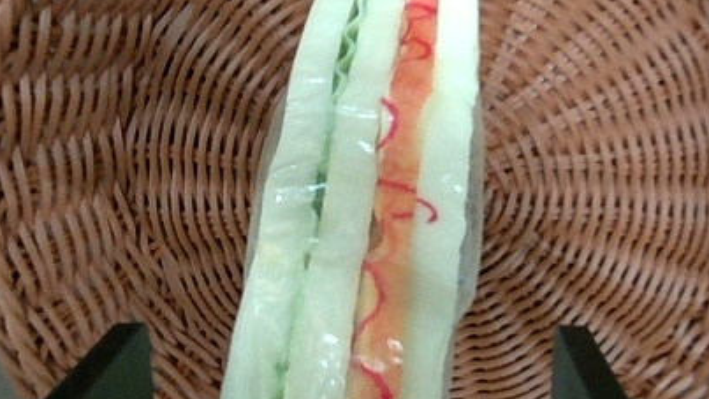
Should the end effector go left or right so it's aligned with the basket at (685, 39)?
Right.
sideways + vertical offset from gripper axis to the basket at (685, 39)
Right by 10.7 centimeters; up by 6.7 centimeters.
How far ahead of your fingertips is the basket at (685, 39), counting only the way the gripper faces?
8.0 centimeters.
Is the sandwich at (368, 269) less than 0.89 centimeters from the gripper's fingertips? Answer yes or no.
No.
